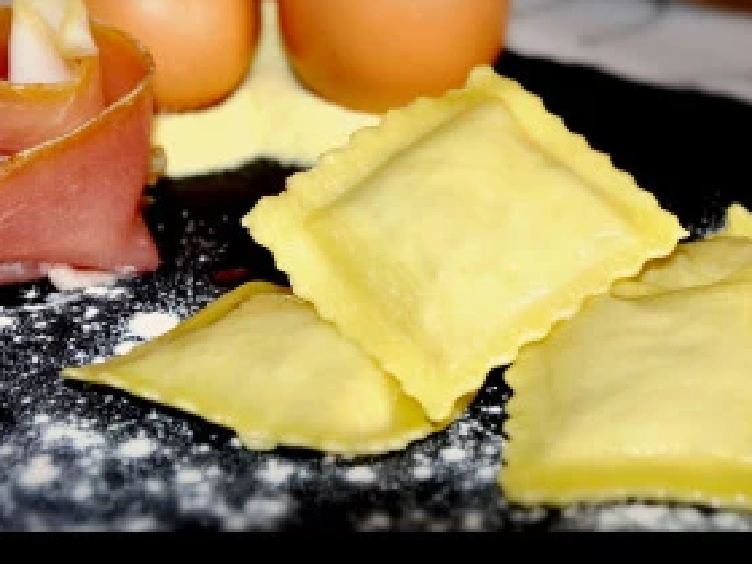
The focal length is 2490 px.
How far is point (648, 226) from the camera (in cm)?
41.2
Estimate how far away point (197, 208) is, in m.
0.443
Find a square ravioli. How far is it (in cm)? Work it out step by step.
Position in the image: (460, 235)
Edges: (277, 261), (670, 213)
Apparent span = √((670 − 277)² + (261 − 213)²) = 396 px
Actual span ≈ 6.5 cm
Depth = focal length × actual span / apparent span = 2490 × 6.5 / 396 = 40.9 cm
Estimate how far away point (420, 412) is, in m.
0.386
